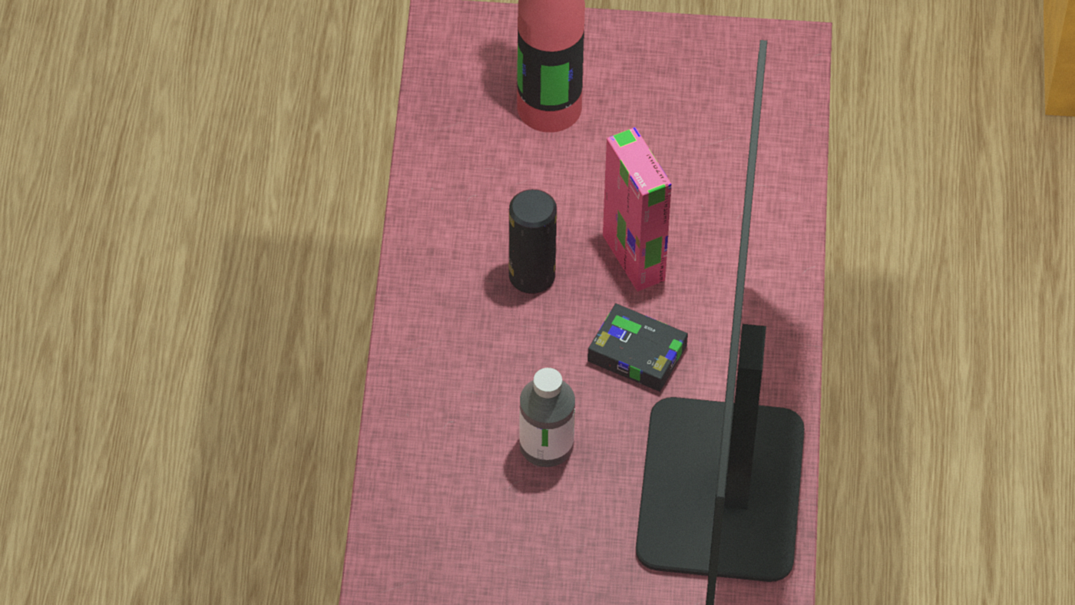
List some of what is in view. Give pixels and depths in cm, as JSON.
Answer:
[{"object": "can", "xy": [532, 241], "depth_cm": 392.8}]

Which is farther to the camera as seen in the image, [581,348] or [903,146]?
[903,146]

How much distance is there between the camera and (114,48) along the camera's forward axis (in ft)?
17.768

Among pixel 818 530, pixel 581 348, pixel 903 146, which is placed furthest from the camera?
pixel 903 146

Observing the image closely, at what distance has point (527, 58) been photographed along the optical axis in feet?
13.297

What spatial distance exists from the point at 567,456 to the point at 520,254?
0.777ft

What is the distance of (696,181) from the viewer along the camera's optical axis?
4.108m

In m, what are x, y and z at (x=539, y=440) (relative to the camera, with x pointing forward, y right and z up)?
(3.842, 0.002, -0.149)

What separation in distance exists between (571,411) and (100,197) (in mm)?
1610

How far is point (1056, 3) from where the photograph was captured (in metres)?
5.295

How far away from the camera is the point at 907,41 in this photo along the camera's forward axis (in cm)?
543.8

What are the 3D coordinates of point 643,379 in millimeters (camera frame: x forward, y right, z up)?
(3937, 117, -85)

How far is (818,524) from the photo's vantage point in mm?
4942

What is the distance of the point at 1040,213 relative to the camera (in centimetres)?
525.3

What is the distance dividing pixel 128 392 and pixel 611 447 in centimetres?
133.4

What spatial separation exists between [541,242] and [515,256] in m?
0.047

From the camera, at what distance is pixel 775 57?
165.93 inches

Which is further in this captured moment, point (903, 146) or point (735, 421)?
point (903, 146)
